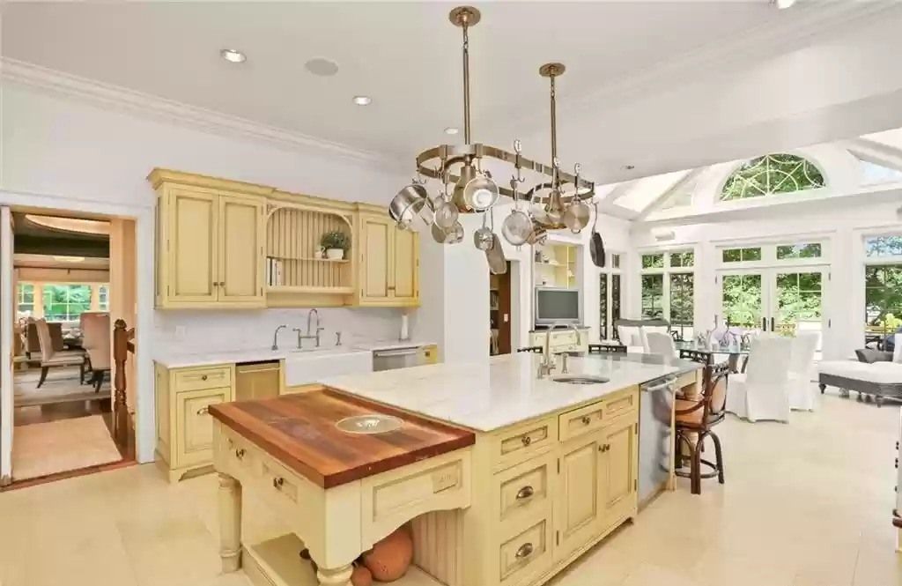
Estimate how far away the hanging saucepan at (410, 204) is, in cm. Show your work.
Endpoints: (410, 183), (410, 226)
Physical span ≈ 23.2 cm
Apparent span = 226 - 183 = 43 px
Focal length ≈ 480 px
Depth = focal length × physical span / apparent span = 480 × 23.2 / 43 = 259.0 cm
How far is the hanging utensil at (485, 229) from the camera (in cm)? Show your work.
Endpoints: (484, 212), (484, 251)
Physical span ≈ 24.4 cm
Apparent span = 251 - 212 = 39 px
Depth = focal length × physical span / apparent span = 480 × 24.4 / 39 = 300.3 cm
